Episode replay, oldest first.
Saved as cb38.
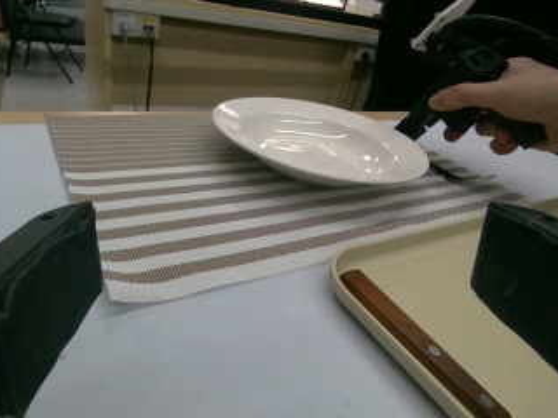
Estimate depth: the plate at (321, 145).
around 0.428 meters

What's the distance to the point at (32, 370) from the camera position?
around 0.060 meters

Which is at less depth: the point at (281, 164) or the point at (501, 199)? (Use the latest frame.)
the point at (281, 164)

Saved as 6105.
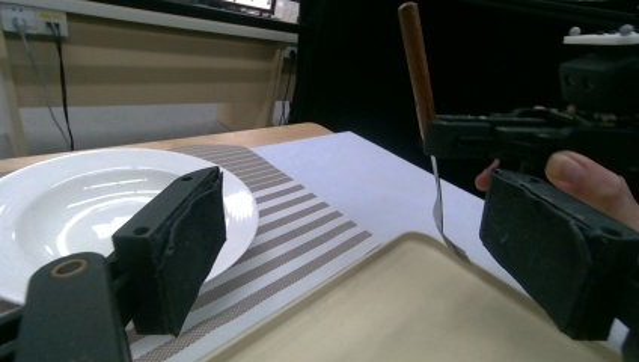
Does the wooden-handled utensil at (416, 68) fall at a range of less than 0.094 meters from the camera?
nope

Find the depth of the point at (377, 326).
around 0.264 meters

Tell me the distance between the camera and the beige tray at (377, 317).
around 0.273 meters

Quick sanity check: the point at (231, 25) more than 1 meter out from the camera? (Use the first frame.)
yep

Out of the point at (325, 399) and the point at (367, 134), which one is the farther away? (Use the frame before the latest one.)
the point at (367, 134)

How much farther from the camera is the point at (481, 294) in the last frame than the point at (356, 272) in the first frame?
0.098 meters

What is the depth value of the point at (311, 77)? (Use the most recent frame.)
around 1.568 meters

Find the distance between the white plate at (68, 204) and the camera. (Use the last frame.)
around 0.288 meters

